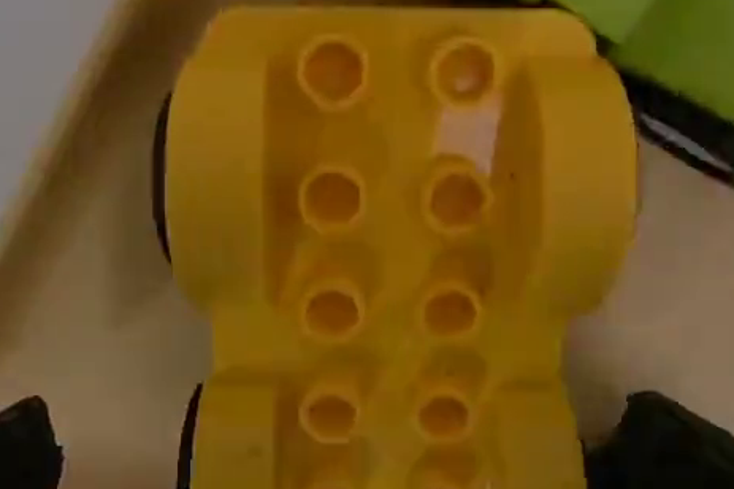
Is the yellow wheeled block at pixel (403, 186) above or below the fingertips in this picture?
above
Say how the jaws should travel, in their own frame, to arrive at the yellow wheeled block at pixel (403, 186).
0.8 cm to the right / 4.0 cm up / 0.3 cm forward
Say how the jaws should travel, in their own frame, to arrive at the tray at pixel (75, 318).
4.7 cm to the left / 0.7 cm up / 1.9 cm forward
